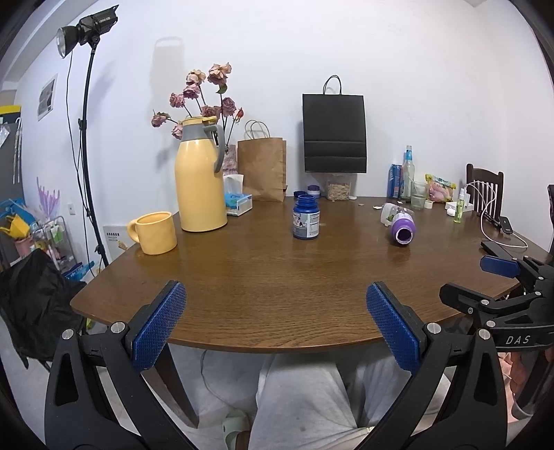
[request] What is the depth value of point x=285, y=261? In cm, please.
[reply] I'd say 41.3 cm.
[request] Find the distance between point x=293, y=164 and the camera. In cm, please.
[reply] Roughly 94.2 cm from the viewpoint.
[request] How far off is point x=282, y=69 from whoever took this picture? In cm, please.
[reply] 79.1 cm or so.
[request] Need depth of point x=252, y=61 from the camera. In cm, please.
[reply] 78.0 cm, roughly.
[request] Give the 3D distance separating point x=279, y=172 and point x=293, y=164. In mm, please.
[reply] Looks like 116 mm.
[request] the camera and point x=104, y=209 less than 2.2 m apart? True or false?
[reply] True
